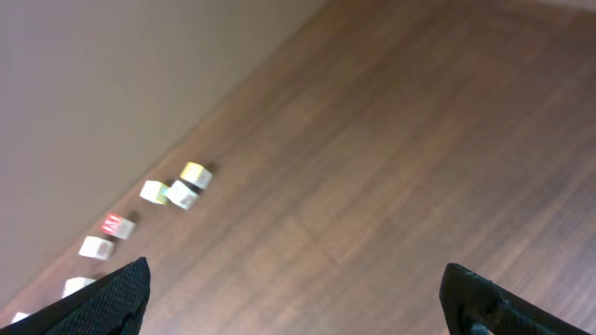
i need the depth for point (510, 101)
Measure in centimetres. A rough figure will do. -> 40
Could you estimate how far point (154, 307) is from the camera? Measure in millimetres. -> 429
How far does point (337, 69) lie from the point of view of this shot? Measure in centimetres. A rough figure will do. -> 54
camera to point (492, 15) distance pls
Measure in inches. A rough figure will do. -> 19
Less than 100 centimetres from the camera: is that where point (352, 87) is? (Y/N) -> Y.
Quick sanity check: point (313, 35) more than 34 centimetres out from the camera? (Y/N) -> Y.
